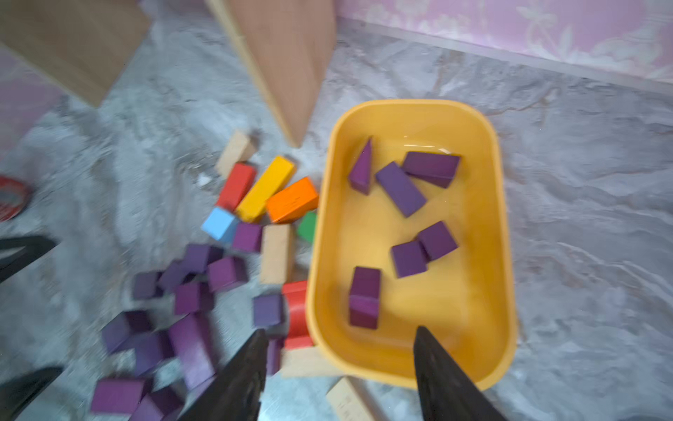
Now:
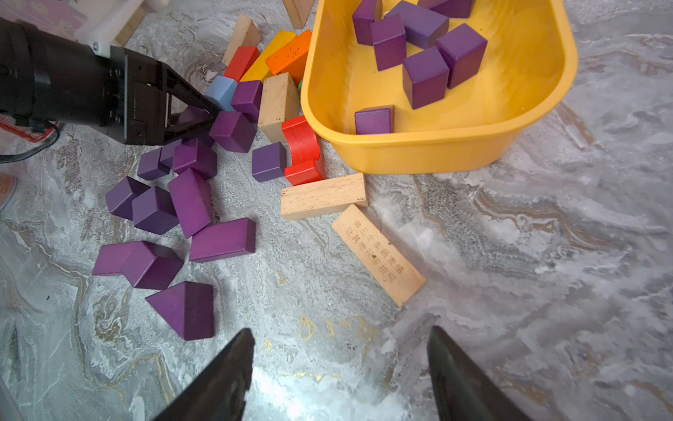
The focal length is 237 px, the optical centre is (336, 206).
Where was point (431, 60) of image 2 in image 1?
[414, 256]
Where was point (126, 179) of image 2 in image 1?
[124, 314]
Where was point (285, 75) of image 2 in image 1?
[284, 227]
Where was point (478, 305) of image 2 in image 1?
out of view
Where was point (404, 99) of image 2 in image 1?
[390, 268]
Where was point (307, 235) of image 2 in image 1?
[302, 392]
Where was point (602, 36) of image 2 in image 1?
[542, 238]
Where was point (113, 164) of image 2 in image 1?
[97, 269]
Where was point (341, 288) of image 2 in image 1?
out of view
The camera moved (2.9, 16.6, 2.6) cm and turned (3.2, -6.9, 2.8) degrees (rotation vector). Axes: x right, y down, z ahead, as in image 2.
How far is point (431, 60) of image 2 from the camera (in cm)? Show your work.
Match in image 1: (414, 256)
Lens distortion: small, but non-square pixels can throw off triangulation
Depth ≈ 19.4 cm
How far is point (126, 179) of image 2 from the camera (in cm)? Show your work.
Match in image 1: (124, 314)
Lens distortion: small, but non-square pixels can throw off triangulation
Depth ≈ 25.5 cm
